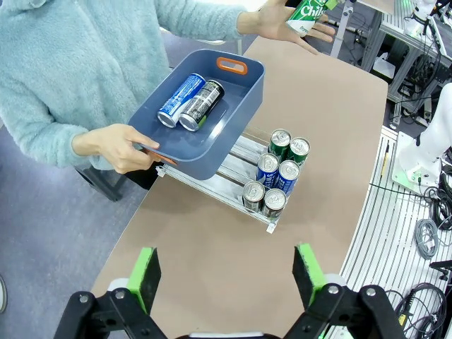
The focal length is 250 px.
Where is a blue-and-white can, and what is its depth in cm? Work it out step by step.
Location: (289, 169)
Edges: (278, 173), (296, 181)
Size in the image = √((296 - 278)² + (181 - 173)²) = 20 px
Actual size ≈ 4.5 cm
Depth = focal length × actual size / size in the image = 250 × 4.5 / 20 = 56.2 cm
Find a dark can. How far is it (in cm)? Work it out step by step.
Location: (193, 116)
Edges: (185, 128), (218, 83)
Size in the image = √((218 - 185)² + (128 - 83)²) = 56 px
Actual size ≈ 12.6 cm
Depth = focal length × actual size / size in the image = 250 × 12.6 / 56 = 56.2 cm
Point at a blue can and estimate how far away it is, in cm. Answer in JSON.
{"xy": [168, 114], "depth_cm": 53.1}
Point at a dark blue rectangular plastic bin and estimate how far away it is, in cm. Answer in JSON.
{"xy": [237, 109], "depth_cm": 47.9}
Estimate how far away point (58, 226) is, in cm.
162.3
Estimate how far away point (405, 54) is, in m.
1.680
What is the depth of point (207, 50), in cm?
56.3
